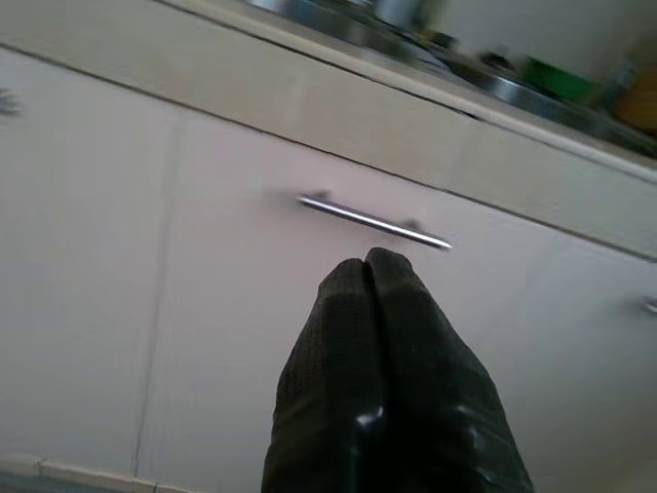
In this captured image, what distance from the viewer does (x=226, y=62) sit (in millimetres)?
314

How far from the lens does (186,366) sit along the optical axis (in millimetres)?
532

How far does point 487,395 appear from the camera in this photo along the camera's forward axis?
63 millimetres

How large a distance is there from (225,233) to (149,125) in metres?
0.12

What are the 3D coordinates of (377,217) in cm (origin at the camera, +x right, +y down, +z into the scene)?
(4.4, -2.1, 37.4)

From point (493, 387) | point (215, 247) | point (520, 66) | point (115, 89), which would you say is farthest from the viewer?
point (520, 66)

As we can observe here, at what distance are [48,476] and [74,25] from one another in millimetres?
760

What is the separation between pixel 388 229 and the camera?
374 millimetres

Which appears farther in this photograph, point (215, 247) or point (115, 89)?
point (215, 247)

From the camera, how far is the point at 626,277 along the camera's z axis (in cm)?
42.4

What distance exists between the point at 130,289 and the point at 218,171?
0.625 feet

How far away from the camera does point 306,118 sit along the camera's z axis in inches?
13.21

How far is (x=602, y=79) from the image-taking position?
852 millimetres

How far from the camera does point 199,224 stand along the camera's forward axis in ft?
1.33

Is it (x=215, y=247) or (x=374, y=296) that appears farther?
(x=215, y=247)

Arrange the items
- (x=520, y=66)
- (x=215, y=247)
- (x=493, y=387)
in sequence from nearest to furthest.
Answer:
1. (x=493, y=387)
2. (x=215, y=247)
3. (x=520, y=66)

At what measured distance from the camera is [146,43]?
30.9cm

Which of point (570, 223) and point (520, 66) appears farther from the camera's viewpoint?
point (520, 66)

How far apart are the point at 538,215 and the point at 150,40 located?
360 millimetres

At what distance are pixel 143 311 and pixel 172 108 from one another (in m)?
0.25

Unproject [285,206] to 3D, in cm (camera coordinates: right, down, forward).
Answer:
(-3.9, -3.2, 38.6)

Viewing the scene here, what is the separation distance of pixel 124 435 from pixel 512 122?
682 millimetres

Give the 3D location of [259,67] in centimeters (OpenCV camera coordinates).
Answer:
(-5.2, -13.2, 31.5)
